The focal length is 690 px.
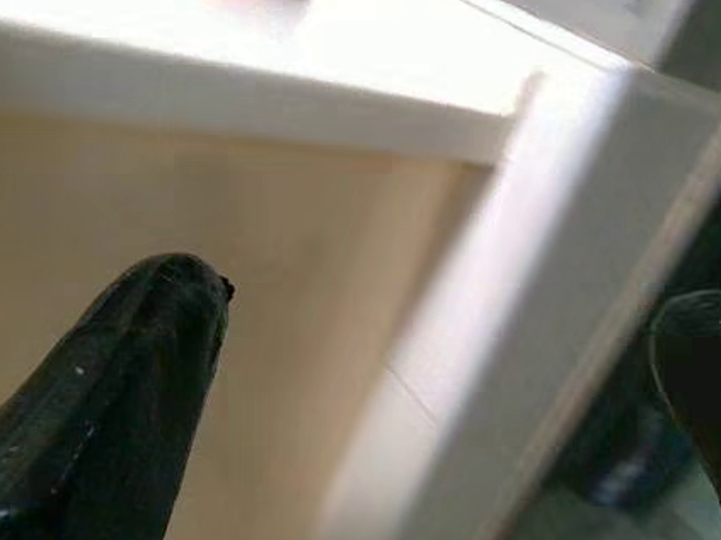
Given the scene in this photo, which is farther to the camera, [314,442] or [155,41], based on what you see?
[314,442]

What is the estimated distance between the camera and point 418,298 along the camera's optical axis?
497 mm

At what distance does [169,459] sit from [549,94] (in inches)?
15.19

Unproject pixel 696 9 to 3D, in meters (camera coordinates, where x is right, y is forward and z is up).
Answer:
(0.196, 0.388, 0.152)

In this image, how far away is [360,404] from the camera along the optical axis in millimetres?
554

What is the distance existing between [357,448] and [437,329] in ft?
0.450

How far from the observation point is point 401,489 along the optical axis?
0.538 metres

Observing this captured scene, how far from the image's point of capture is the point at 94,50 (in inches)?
11.61

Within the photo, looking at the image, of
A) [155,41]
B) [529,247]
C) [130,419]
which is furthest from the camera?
[529,247]

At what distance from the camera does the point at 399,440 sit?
528mm

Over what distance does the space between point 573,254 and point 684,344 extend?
0.381 meters

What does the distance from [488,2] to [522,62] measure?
0.064 m

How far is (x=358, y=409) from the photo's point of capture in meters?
0.555

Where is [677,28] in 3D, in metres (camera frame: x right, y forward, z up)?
(0.185, 0.389, 0.141)

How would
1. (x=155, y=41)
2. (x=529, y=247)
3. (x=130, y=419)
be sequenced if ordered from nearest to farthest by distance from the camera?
(x=130, y=419) → (x=155, y=41) → (x=529, y=247)

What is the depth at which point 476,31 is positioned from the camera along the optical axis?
0.463 meters

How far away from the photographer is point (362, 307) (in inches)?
20.11

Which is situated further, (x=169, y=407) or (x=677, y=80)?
(x=677, y=80)

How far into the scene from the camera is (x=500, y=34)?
0.448 meters

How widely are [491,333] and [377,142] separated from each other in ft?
0.488

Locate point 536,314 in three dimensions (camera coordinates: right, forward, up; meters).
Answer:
(0.121, 0.471, -0.030)

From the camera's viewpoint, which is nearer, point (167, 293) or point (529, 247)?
point (167, 293)

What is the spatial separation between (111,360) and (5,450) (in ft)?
0.041
